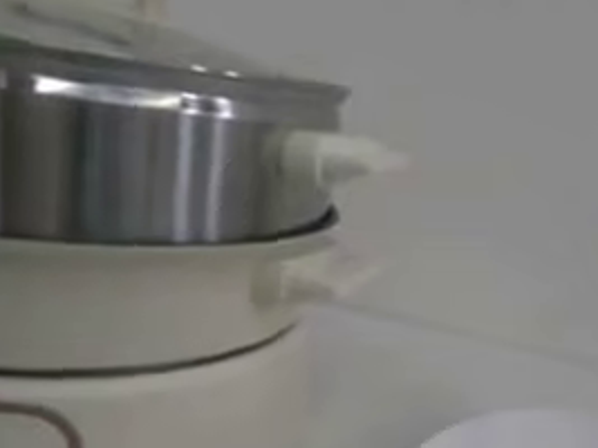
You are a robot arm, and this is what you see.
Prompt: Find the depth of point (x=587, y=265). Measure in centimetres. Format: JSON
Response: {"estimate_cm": 65.1}

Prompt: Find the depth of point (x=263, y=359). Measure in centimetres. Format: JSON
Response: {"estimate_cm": 39.0}

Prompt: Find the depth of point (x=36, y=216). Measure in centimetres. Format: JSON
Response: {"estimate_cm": 31.7}

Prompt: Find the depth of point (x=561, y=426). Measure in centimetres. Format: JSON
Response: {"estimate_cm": 46.7}

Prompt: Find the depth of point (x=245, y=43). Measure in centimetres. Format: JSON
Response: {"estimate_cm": 72.7}

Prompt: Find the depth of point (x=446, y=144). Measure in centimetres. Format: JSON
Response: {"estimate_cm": 68.0}

